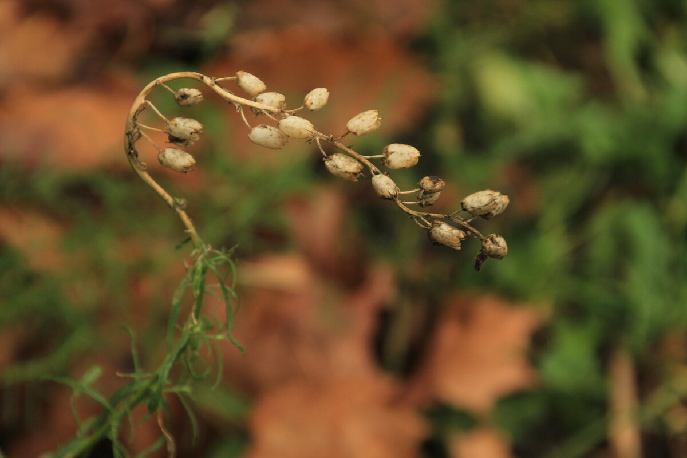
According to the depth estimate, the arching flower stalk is 7.0 in from the camera.
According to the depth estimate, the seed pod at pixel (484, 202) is 7.2 in from the camera.
